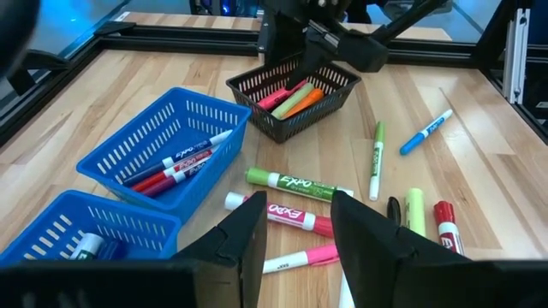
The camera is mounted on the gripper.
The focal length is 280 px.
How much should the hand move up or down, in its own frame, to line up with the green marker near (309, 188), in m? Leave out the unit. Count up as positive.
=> -0.080
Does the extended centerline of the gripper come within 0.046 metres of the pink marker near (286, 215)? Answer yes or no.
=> no
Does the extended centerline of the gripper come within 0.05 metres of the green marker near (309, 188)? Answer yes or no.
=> no
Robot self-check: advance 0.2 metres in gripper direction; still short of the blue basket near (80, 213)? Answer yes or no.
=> no
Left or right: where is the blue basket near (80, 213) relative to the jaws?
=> left
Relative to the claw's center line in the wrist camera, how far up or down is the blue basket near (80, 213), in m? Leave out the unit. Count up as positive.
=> -0.076
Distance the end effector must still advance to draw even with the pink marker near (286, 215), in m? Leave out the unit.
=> 0.143
